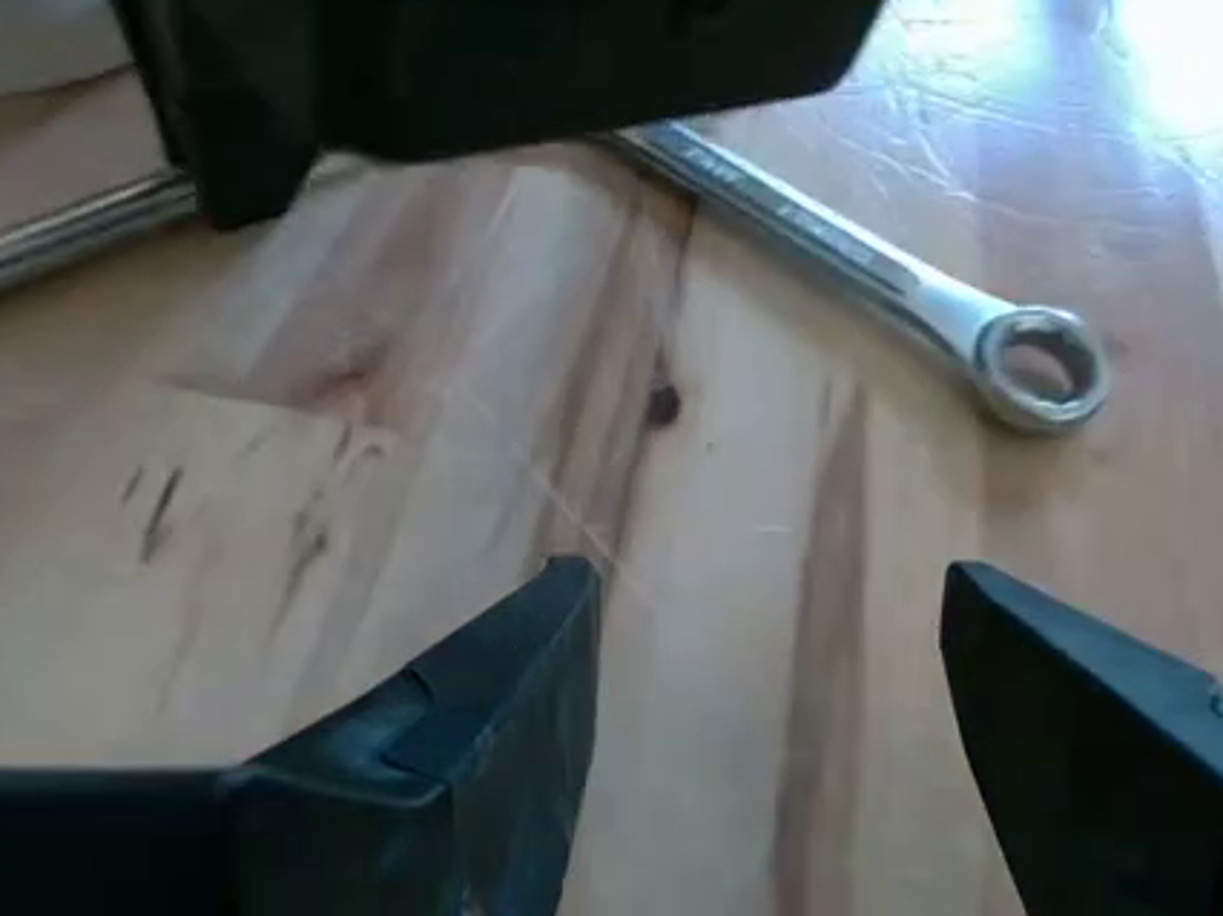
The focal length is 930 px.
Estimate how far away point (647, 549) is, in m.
0.133
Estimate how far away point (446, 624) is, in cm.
12.5
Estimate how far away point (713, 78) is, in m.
0.071
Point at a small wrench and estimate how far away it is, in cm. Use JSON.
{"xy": [945, 311], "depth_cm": 15.6}
